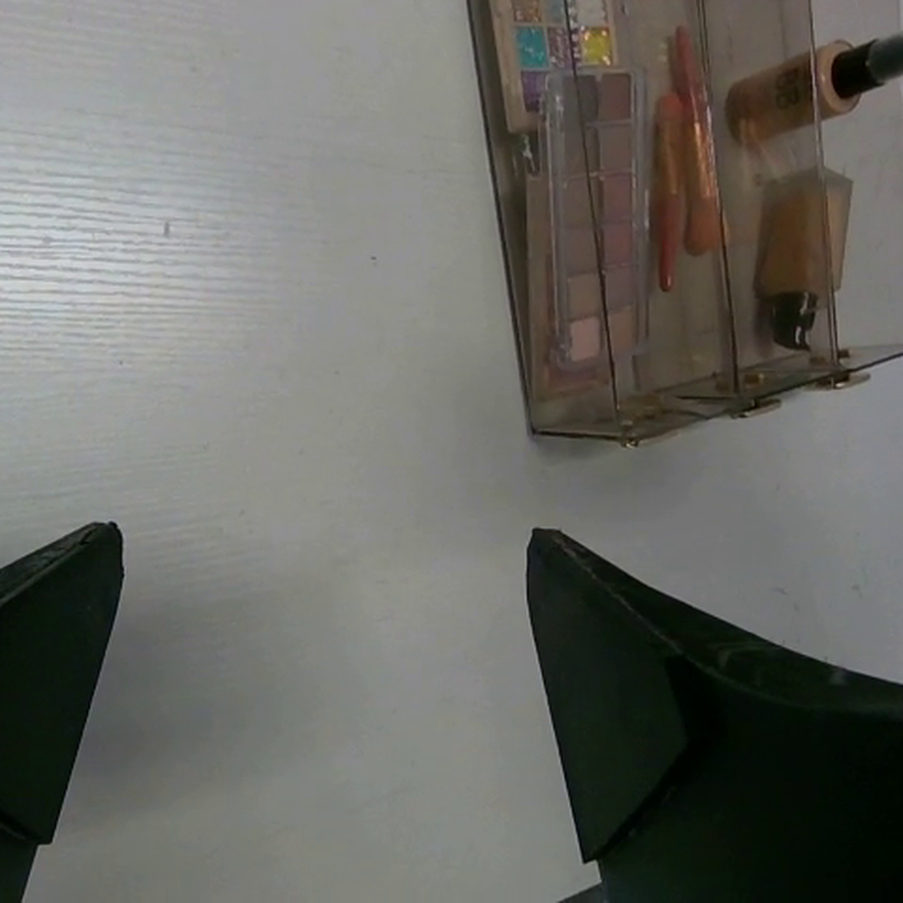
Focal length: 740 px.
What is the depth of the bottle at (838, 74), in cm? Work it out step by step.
Real span: about 3.4 cm
Edge pixels: (828, 46), (852, 109)
Apparent span = sqrt((852 - 828)^2 + (109 - 46)^2) = 67 px
Depth = focal length * real span / apparent span = 740 * 3.4 / 67 = 37.6 cm
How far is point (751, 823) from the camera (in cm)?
6.7
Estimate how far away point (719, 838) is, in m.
0.073
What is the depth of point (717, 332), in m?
0.424
